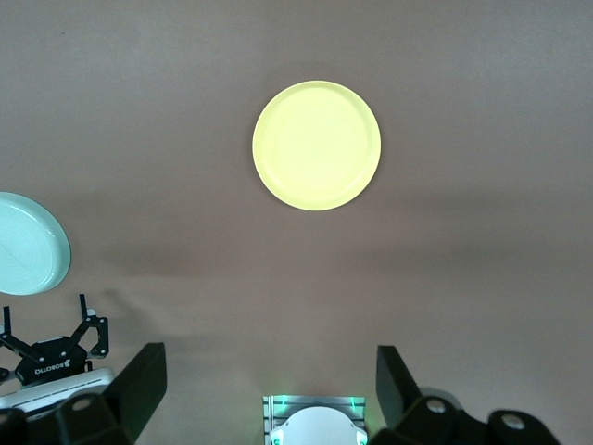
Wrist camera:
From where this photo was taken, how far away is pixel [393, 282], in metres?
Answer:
0.587 m
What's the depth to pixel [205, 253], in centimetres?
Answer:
58.2 cm
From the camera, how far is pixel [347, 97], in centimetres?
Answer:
50.3 cm
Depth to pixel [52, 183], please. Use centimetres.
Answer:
55.9 cm
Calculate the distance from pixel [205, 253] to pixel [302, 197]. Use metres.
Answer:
0.184 m
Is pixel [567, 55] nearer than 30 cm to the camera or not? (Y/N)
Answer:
N
